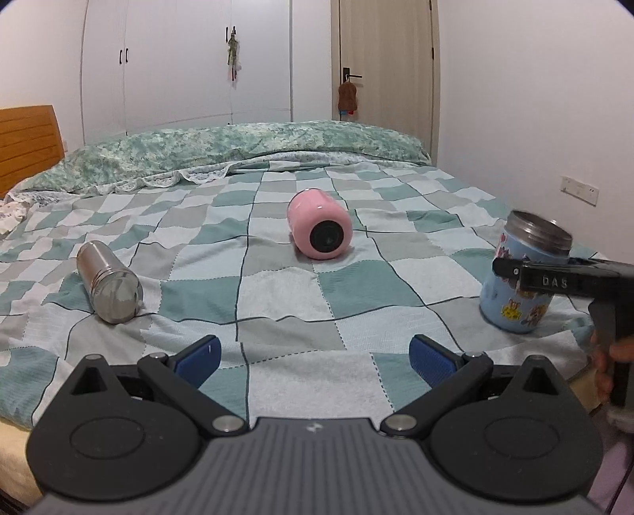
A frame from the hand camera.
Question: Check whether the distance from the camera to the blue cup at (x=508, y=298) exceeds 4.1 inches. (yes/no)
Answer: yes

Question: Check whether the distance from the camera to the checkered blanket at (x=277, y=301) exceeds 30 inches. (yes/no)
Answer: no

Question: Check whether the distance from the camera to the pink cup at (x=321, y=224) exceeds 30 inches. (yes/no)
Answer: no

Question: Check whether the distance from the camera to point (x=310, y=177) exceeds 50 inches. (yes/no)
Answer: no

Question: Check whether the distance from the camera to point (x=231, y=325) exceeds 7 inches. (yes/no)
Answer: yes

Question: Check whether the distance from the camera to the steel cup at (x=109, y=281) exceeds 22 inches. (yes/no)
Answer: no

